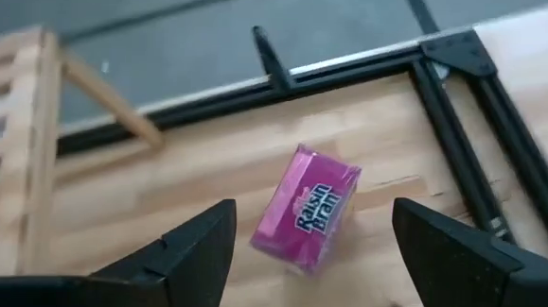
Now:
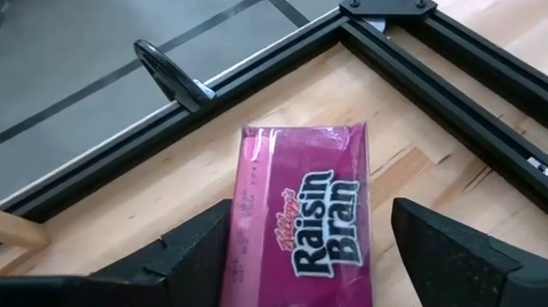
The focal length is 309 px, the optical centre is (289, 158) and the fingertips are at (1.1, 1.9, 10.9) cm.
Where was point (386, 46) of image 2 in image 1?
[437, 92]
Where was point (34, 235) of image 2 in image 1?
[155, 138]
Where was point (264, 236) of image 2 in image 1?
[288, 204]
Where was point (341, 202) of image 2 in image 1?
[328, 203]
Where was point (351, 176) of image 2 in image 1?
[338, 193]
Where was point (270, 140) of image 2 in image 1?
[309, 158]
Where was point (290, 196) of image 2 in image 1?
[306, 191]
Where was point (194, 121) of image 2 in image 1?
[276, 98]
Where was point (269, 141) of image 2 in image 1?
[308, 158]
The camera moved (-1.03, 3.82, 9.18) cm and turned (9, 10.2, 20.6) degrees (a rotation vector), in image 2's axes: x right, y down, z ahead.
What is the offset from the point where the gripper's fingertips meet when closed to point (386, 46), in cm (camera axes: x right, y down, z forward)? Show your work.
Same point in image 1: (437, 92)
Lens distortion: small
Corrected for the turn = (437, 92) rotated by (-9, -10.2, -20.6) degrees = (351, 109)
Disparity in y = 109 - 46 = 63 px
Pixels from centre = 109 - 158 = -49 px
Depth = (focal length × move down - pixels from centre × move ahead) / disparity = (309 × 3.82 - (-49) × 9.18) / 63 = (1180.38 - (-449.82)) / 63 = 1630.2 / 63 = 25.9 cm
Right of the camera = (x - centre x) × depth / focal length = (386 - 289) × 25.9 / 309 = 8.1 cm
Down from the camera = (y - centre y) × depth / focal length = (46 - 158) × 25.9 / 309 = -9.4 cm
From the fingertips = (right, down, depth) - fingertips = (8.1, -9.4, 25.9) - (1.1, 1.9, 10.9) = (7.0, -11.3, 15.0) cm
If I closed now, would that point be between the fingertips? no
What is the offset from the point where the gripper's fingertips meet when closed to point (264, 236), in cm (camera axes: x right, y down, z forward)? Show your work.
Same point in image 1: (288, 204)
Lens distortion: small
Corrected for the turn = (288, 204) rotated by (-9, -10.2, -20.6) degrees = (259, 262)
Disparity in y = 262 - 236 = 26 px
Pixels from centre = 262 - 158 = 104 px
Depth = (focal length × move down - pixels from centre × move ahead) / disparity = (309 × 3.82 - 104 × 9.18) / 26 = (1180.38 - 954.72) / 26 = 225.66 / 26 = 8.7 cm
Right of the camera = (x - centre x) × depth / focal length = (264 - 289) × 8.7 / 309 = -0.7 cm
Down from the camera = (y - centre y) × depth / focal length = (236 - 158) × 8.7 / 309 = 2.2 cm
From the fingertips = (right, down, depth) - fingertips = (-0.7, 2.2, 8.7) - (1.1, 1.9, 10.9) = (-1.8, 0.3, -2.2) cm
If I closed now, would that point be between the fingertips? yes
